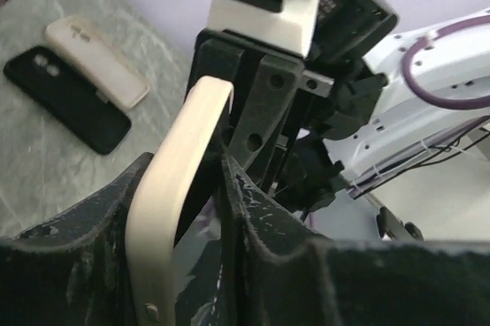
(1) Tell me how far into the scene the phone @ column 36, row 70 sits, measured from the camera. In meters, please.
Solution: 0.442m.
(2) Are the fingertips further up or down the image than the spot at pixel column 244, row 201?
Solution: Up.
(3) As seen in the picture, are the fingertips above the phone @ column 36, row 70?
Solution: No.
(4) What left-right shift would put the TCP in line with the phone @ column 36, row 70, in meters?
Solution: 0.190m left.
